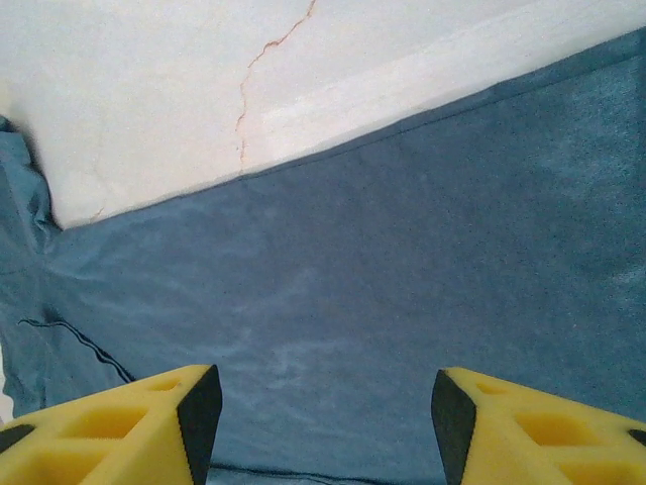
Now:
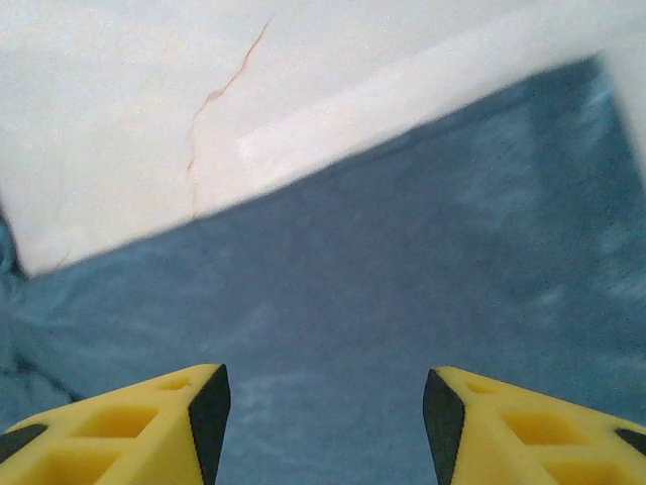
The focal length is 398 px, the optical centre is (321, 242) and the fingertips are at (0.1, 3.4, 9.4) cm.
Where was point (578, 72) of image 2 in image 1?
out of view
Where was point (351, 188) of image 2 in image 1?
[418, 147]
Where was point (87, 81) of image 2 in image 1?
[134, 29]
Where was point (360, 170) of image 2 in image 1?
[431, 128]
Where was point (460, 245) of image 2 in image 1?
[535, 213]
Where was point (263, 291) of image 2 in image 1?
[308, 254]
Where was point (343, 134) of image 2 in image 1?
[412, 91]
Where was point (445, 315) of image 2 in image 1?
[508, 289]
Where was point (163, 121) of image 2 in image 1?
[214, 72]
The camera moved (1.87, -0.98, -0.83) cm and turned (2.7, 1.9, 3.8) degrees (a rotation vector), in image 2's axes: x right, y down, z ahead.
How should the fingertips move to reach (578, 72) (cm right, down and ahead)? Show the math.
In image 1: out of view, so can't triangulate
Depth by eye ≈ 12.7 cm
Right of the camera = (x − centre x) × depth / focal length = (578 − 321) × 12.7 / 398 = 8.2 cm
Down from the camera = (y − centre y) × depth / focal length = (72 − 242) × 12.7 / 398 = -5.4 cm
Offset = (right, down, depth) − fingertips = (8.2, -5.4, 12.7) − (0.1, 3.4, 9.4) = (8.1, -8.8, 3.3) cm
Between the fingers? no
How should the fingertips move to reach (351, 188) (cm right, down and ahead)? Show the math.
In image 1: (418, 147)
Lens distortion: small
Corrected for the turn = (418, 147) rotated by (-2.7, -1.9, -3.8) degrees = (397, 162)
Disparity in x = 397 − 351 = 46 px
Pixels from centre = 397 − 321 = 76 px
Depth = (focal length × move right − pixels from centre × move ahead) / disparity = (398 × 1.87 − 76 × (-0.83)) / 46 = (744.26 − (-63.08)) / 46 = 807.34 / 46 = 17.6 cm
Right of the camera = (x − centre x) × depth / focal length = (351 − 321) × 17.6 / 398 = 1.3 cm
Down from the camera = (y − centre y) × depth / focal length = (188 − 242) × 17.6 / 398 = -2.4 cm
Offset = (right, down, depth) − fingertips = (1.3, -2.4, 17.6) − (0.1, 3.4, 9.4) = (1.2, -5.8, 8.2) cm
Between the fingers? no
